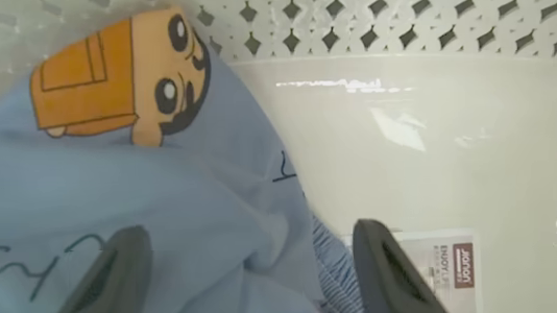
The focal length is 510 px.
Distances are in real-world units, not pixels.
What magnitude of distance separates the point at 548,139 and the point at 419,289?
118 millimetres

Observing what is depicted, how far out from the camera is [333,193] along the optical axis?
17.8 centimetres

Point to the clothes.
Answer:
(185,201)

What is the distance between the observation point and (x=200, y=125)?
0.134 metres

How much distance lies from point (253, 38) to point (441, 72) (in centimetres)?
6.5

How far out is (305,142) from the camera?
176 mm

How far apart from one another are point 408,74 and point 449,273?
0.069 m

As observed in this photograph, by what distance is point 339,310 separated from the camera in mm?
162

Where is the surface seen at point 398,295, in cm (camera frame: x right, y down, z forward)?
(1.9, 2.2, 8.4)

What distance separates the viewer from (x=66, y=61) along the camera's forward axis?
0.124m

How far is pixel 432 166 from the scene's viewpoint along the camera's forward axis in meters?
0.178

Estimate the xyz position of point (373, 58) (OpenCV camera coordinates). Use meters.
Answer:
(0.031, -0.032, 0.171)

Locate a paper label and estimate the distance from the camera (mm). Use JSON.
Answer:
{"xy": [451, 274], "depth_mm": 179}

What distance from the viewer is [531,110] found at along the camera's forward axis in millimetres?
176

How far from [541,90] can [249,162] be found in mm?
104

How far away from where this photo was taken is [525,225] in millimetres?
178
